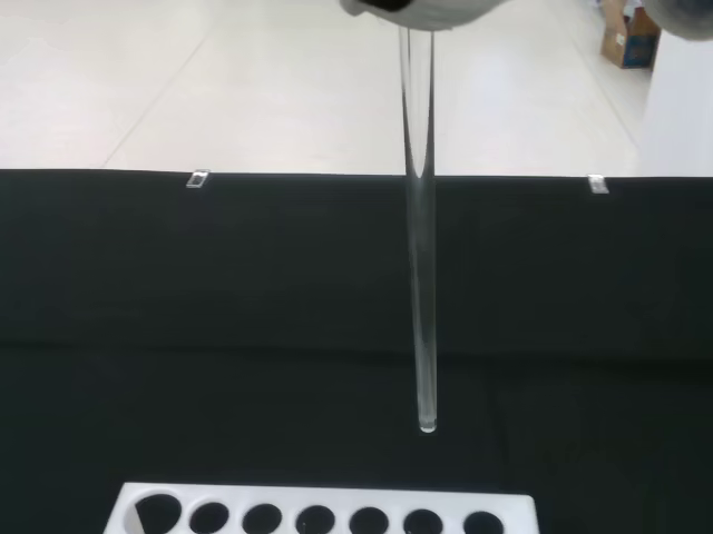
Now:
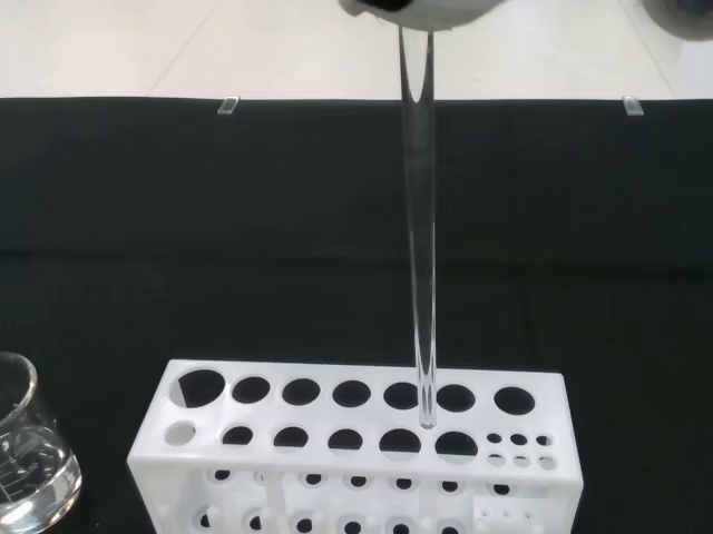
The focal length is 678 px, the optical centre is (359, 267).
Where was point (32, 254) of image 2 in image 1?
out of view
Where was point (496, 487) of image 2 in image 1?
out of view
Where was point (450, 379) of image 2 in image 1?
[418, 503]
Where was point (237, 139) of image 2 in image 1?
[206, 217]
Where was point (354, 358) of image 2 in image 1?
[321, 461]
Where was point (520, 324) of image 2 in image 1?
[490, 421]
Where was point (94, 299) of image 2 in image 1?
[50, 396]
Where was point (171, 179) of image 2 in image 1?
[136, 260]
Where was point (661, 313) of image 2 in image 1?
[630, 408]
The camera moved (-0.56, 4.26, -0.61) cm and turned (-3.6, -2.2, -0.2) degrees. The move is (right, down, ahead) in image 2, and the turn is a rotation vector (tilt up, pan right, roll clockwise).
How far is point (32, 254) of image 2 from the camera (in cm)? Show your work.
Same point in image 1: out of view, so can't triangulate
Estimated depth ≈ 65.3 cm
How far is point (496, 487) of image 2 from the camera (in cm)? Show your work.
Same point in image 1: out of view, so can't triangulate
Estimated depth ≈ 42.5 cm
